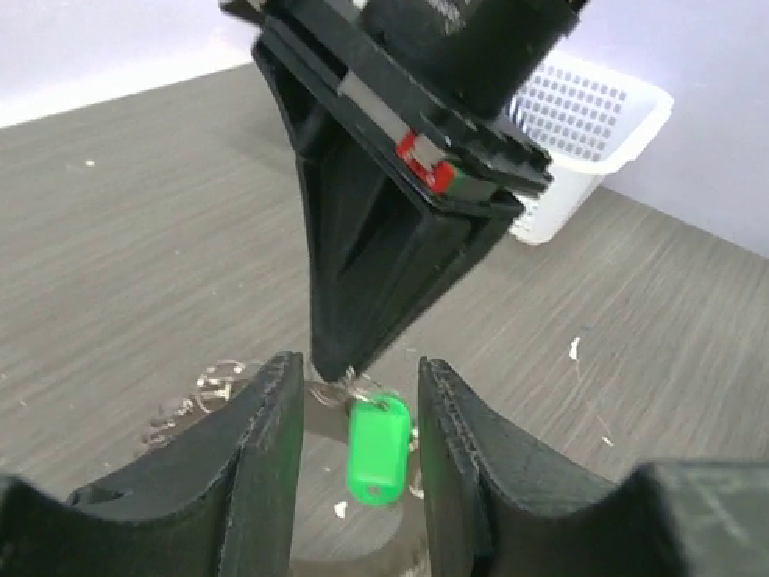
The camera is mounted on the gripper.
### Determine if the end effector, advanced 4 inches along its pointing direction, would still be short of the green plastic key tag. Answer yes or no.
no

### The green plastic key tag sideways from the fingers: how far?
0.3 inches right

